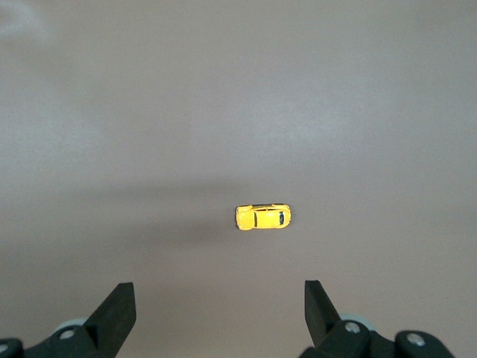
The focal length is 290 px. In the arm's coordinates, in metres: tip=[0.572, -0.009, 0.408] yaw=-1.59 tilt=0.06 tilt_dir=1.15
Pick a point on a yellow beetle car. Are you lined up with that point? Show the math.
Yellow beetle car: at (262, 215)
Going straight down, the gripper lands at: (245, 190)
Error right in the picture: about 0.034 m
Error up in the picture: about -0.044 m
Picture right, in the arm's axes = (cos(yaw), sin(yaw)) = (cos(-1.59), sin(-1.59)) = (-0.019, -1.000)
Picture up, in the arm's axes = (-sin(yaw), cos(yaw)) = (1.000, -0.019)
Move = error right * picture right + error up * picture up = 0.034 * (-0.019, -1.000) + (-0.044) * (1.000, -0.019) = (-0.045, -0.033) m
Target = tip + move = (0.572, -0.009) + (-0.045, -0.033) = (0.527, -0.042) m
Distance to move = sqrt((-0.045)^2 + (-0.033)^2) = 0.056 m
Lined up (within 0.02 m)? 0.056 >= 0.02, so no
